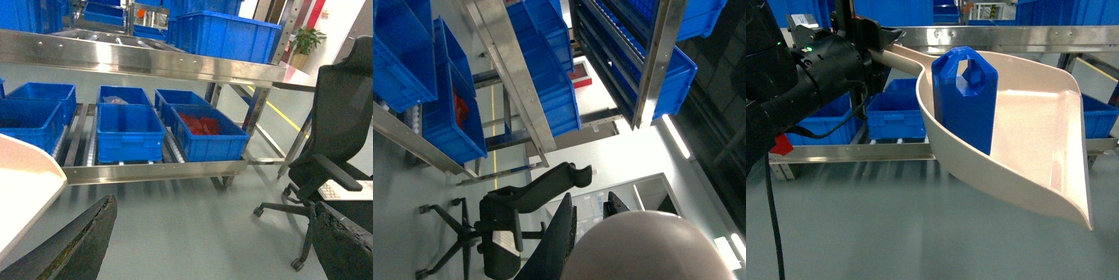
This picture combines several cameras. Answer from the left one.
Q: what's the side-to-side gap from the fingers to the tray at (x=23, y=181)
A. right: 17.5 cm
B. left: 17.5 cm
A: B
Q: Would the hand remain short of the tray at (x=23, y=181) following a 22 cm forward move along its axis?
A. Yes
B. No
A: B
